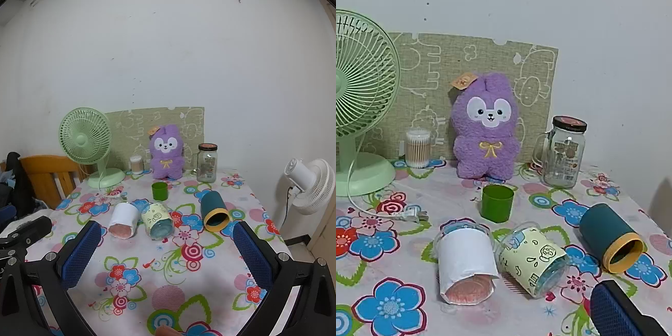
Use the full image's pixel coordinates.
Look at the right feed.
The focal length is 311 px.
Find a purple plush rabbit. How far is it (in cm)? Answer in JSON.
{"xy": [485, 126], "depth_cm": 60.9}
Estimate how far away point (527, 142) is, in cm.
74.1
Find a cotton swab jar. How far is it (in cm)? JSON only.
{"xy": [418, 147], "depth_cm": 66.0}
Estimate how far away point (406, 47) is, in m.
0.605
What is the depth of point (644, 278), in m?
0.394
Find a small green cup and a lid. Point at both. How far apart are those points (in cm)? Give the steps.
Small green cup: pixel (497, 203), depth ≈ 49.5 cm
Lid: pixel (569, 124), depth ≈ 57.8 cm
Difference in the image plane ≈ 21.7 cm
Depth difference = 57.8 - 49.5 = 8.3 cm
Distance = sqrt(difference in the image plane^2 + depth difference^2) = sqrt(21.7^2 + 8.3^2) = 23.2 cm
